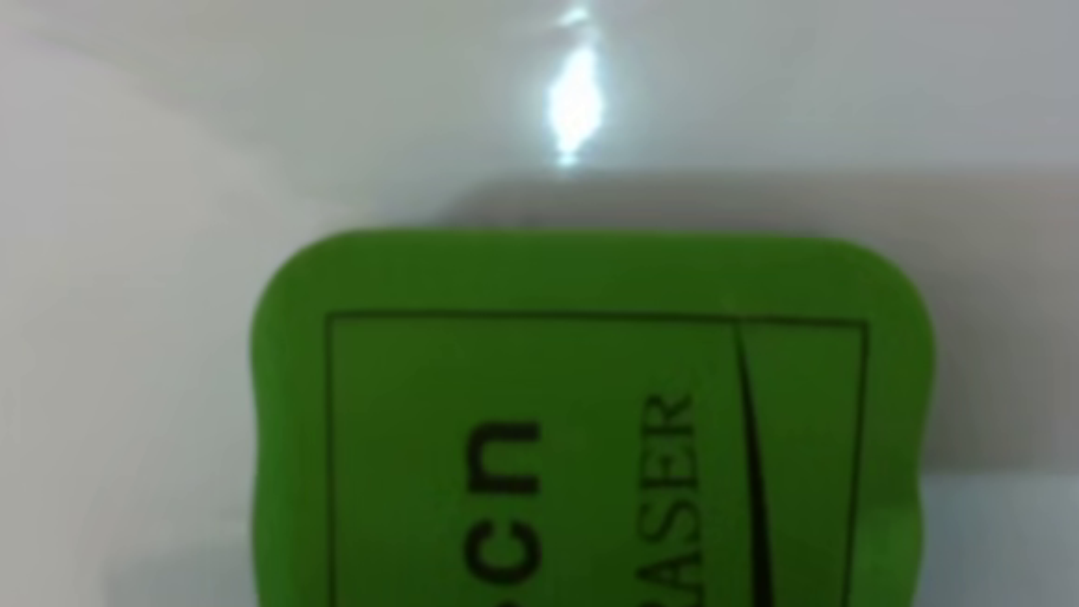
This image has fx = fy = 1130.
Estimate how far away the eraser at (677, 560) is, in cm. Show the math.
True size: about 5.0 cm
Opposite edges: (255, 560), (918, 560)
Size in pixels = 918 - 255 = 663 px
Depth = focal length * true size / size in pixels = 1130 * 5.0 / 663 = 8.5 cm
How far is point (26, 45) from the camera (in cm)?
9.4
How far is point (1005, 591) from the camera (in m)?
0.109
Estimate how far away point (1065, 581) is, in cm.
10.8
